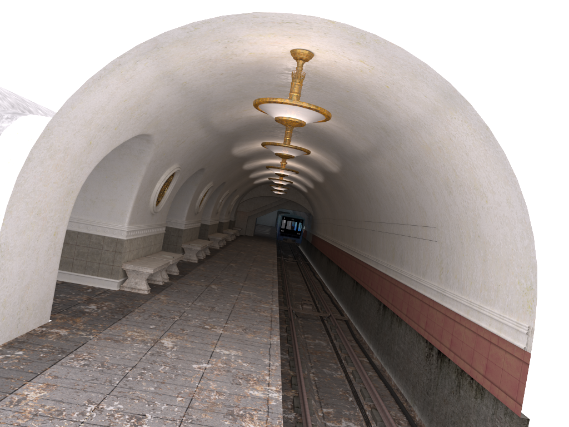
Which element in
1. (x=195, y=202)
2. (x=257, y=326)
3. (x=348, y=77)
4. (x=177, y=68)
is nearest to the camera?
(x=177, y=68)

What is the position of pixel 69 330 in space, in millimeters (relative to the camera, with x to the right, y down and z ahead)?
(-2785, 1513, 6373)

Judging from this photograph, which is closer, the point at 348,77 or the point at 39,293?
the point at 39,293

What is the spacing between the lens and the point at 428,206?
8.36 meters

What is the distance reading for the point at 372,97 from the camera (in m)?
7.02

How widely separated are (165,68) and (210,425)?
405 centimetres

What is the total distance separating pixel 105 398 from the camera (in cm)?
453

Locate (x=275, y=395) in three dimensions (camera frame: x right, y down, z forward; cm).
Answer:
(-10, 197, 535)

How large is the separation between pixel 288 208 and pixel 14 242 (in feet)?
103

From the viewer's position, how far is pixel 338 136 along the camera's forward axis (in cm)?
1071

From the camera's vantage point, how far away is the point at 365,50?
560 cm

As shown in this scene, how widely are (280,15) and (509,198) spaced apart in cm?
316

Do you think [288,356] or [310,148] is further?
[310,148]

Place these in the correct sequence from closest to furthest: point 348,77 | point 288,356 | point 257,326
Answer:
point 348,77
point 257,326
point 288,356

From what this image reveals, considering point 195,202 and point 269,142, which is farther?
point 195,202

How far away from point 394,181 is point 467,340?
3.93 meters

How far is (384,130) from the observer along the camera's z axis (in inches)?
320

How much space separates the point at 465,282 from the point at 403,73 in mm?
3177

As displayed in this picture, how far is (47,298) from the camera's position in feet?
21.1

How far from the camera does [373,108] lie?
7500mm

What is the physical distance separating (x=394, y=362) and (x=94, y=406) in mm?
7226

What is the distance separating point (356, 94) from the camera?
731 cm

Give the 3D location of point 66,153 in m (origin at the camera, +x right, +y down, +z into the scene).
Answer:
(-2.56, -0.71, 5.79)
